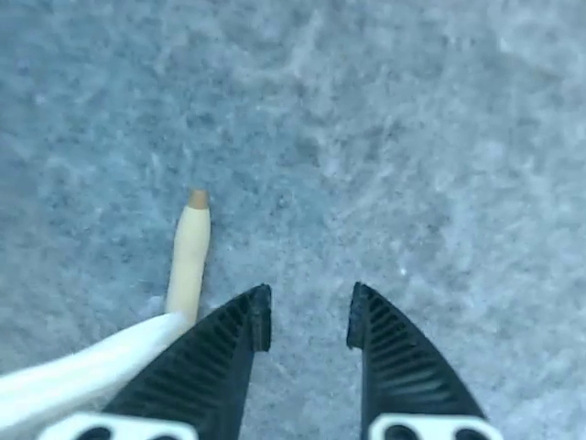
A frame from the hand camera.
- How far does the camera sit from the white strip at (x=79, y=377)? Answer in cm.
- 11.9 centimetres.
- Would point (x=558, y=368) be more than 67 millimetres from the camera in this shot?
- Yes.
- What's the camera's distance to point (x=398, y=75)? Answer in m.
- 0.120 metres.
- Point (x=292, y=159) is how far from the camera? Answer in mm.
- 130 millimetres.
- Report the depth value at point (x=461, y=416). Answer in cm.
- 7.8 centimetres.
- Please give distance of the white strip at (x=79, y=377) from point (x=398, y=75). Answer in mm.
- 126 millimetres.
